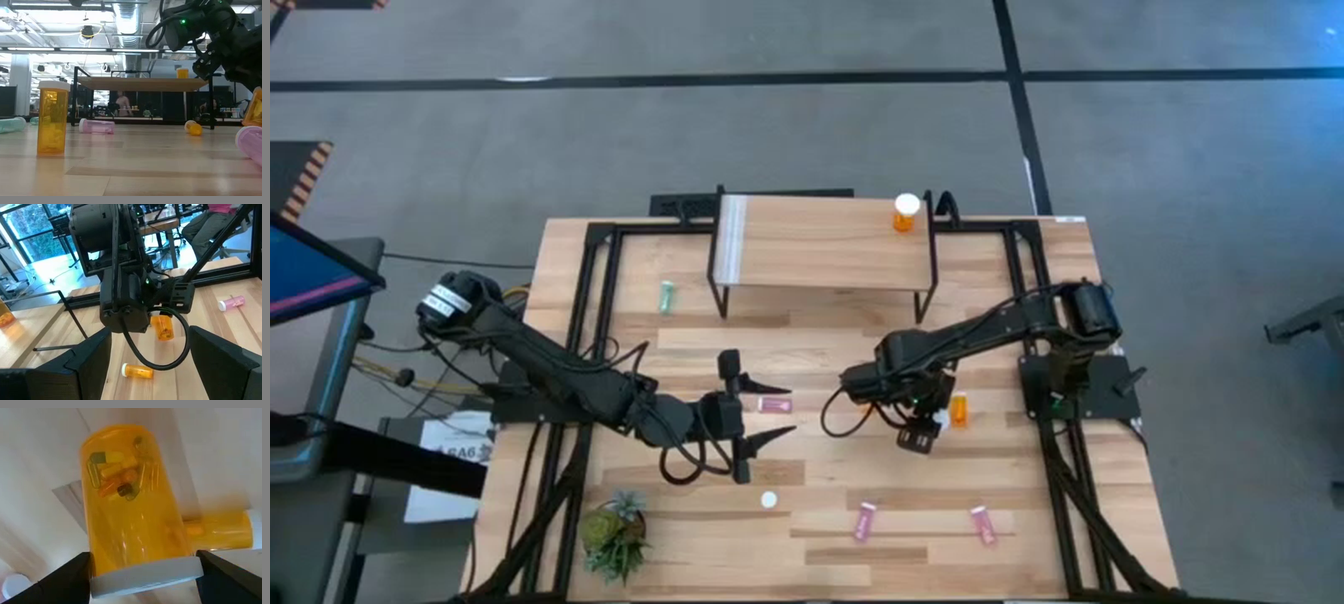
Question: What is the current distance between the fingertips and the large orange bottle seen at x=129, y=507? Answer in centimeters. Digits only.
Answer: 2.8

